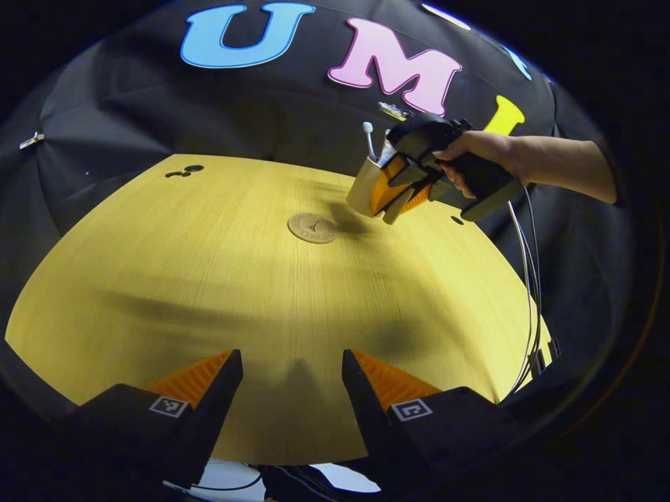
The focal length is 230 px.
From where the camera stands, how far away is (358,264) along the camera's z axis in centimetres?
34.8

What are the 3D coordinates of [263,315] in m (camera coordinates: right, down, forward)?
(-0.077, 0.081, 0.226)

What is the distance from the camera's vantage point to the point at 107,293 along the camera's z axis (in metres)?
0.157

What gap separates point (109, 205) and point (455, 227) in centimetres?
90.5

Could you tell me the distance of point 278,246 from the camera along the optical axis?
1.066 feet

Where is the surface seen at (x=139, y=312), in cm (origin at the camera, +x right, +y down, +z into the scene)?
(-20.9, 7.6, 16.5)

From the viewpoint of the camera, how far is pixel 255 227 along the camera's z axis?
344mm

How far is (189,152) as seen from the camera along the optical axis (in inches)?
20.24

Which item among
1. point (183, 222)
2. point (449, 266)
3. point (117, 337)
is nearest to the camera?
point (117, 337)

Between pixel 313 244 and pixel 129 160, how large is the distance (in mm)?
654

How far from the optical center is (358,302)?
0.285m

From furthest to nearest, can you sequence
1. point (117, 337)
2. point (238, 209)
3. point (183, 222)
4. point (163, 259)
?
point (238, 209), point (183, 222), point (163, 259), point (117, 337)

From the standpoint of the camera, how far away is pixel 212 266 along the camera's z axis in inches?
10.02

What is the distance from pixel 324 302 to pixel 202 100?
2.045 ft

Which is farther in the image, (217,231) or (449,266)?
(449,266)

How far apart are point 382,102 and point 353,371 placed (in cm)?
65.4

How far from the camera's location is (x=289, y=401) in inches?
6.21

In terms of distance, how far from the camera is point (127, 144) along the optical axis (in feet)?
1.194

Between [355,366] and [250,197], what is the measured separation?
15.68 inches

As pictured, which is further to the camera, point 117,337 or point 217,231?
point 217,231

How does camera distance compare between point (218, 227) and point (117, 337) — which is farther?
point (218, 227)

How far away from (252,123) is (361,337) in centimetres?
61.6

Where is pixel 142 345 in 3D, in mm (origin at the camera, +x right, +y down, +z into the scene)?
(-186, 109, 141)
